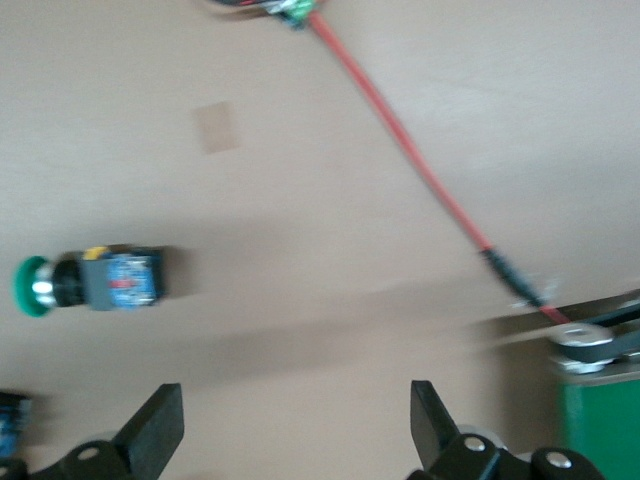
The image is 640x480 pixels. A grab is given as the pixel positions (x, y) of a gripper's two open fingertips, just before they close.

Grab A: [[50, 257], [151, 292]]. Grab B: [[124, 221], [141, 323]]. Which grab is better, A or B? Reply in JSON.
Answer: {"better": "B", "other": "too_narrow"}

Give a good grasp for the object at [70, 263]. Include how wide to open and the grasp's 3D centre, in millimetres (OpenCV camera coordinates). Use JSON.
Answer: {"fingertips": [[93, 230], [107, 317]], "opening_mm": 59, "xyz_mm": [-146, 20, 253]}

